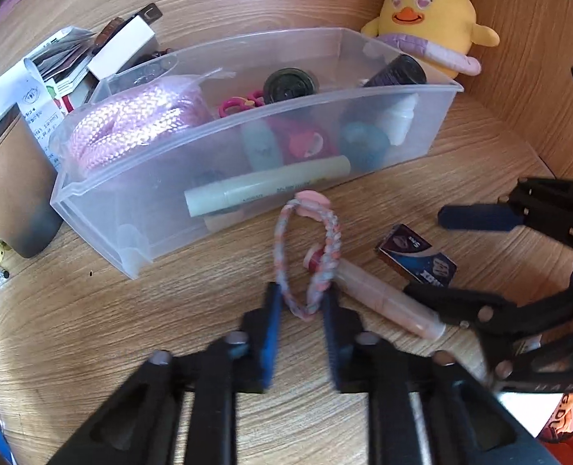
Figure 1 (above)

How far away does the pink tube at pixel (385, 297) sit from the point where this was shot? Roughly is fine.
The depth is 0.11 metres.
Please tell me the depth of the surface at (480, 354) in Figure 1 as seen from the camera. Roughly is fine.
Approximately 0.10 metres.
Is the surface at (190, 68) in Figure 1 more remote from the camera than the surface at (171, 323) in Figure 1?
yes
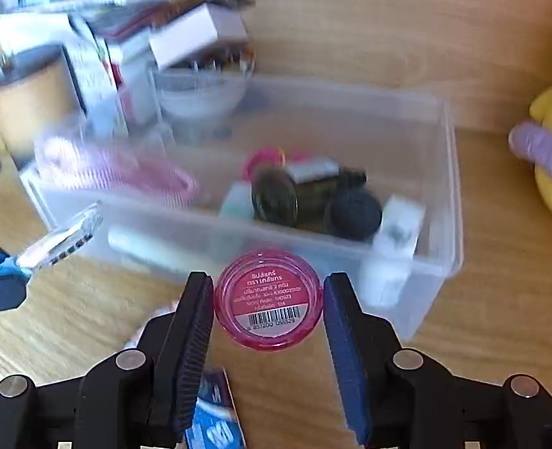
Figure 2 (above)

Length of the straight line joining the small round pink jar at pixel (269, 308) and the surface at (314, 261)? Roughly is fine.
About 0.06 metres apart.
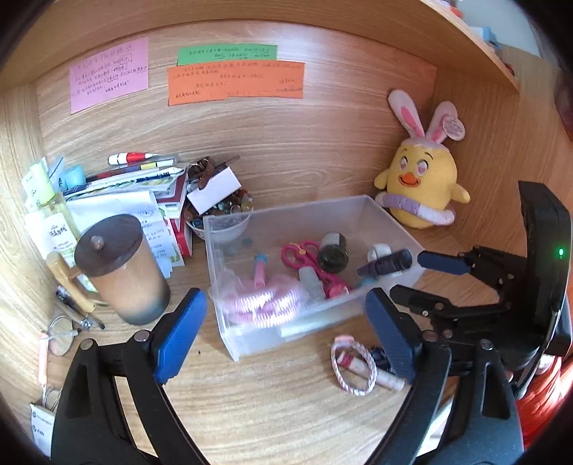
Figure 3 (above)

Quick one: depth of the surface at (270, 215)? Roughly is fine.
About 0.30 metres.
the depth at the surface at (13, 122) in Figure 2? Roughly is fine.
The camera is 0.29 metres from the surface at (13, 122) in Figure 2.
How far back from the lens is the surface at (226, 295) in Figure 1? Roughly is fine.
Around 0.13 metres.
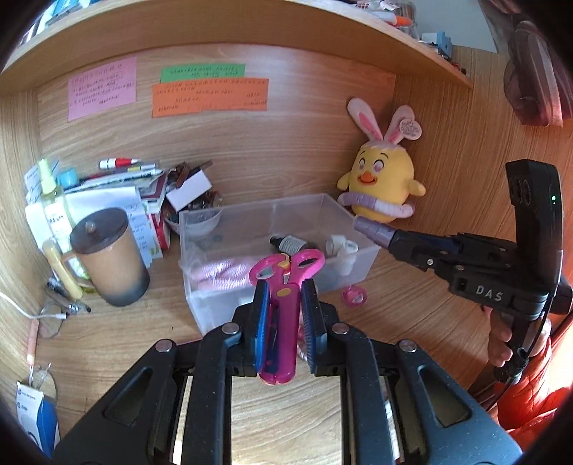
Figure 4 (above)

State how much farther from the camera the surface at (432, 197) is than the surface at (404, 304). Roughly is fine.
0.11 metres farther.
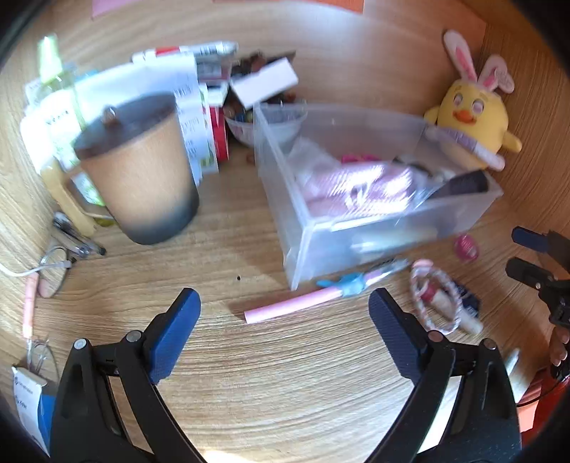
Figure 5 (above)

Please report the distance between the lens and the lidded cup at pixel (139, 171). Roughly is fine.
It's roughly 0.12 metres from the lens.
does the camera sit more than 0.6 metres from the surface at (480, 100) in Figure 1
no
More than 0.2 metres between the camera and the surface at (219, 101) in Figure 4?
yes
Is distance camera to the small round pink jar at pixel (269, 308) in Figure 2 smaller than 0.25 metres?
yes
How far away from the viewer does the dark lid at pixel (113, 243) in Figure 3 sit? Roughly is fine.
Approximately 0.17 metres.
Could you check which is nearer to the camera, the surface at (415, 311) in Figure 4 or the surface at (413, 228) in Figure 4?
the surface at (415, 311) in Figure 4
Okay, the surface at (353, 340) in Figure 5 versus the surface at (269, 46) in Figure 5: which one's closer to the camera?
The surface at (353, 340) in Figure 5 is in front.
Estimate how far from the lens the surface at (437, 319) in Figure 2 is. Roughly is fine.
0.22 metres, roughly.
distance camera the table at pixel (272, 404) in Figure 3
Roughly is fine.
It's 0.17 metres away.
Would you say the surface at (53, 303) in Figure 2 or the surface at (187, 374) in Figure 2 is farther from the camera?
I'd go with the surface at (53, 303) in Figure 2.
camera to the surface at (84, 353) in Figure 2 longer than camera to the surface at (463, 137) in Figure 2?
no
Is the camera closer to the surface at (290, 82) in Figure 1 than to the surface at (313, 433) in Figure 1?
no
